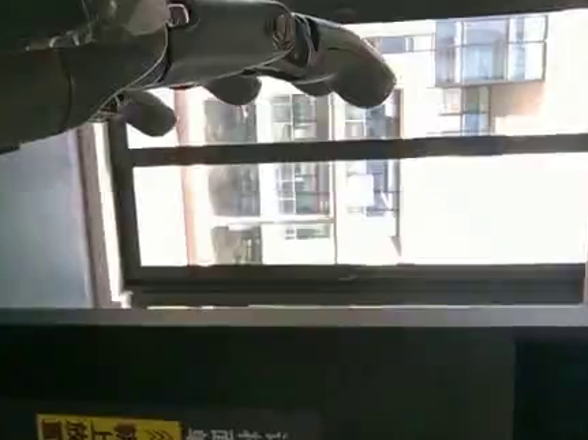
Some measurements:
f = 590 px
Give me the range from the camera to the spot at pixel [478, 402].
(A) 29.0 centimeters
(B) 6.1 centimeters
(C) 63.1 centimeters
(D) 13.3 centimeters
(A) 29.0 centimeters

How far is the spot at pixel [109, 410] from me, looking through this camera?
(A) 155.0 centimeters
(B) 70.6 centimeters
(C) 32.1 centimeters
(C) 32.1 centimeters

I'd like to know the distance between the spot at pixel [523, 350] and the spot at pixel [288, 433].
(A) 35.1 centimeters
(B) 12.4 centimeters
(C) 20.9 centimeters
(D) 59.1 centimeters
(B) 12.4 centimeters

Please estimate how far the spot at pixel [288, 428] lies from the spot at pixel [285, 437].
0.6 centimeters

Estimate depth: the spot at pixel [288, 433].
(A) 17.2 centimeters
(B) 30.5 centimeters
(C) 9.7 centimeters
(D) 54.1 centimeters
(B) 30.5 centimeters

In this picture, how far from the camera is the spot at pixel [288, 428]?
(A) 91.0 centimeters
(B) 157.2 centimeters
(C) 30.5 centimeters
(D) 52.7 centimeters
(C) 30.5 centimeters

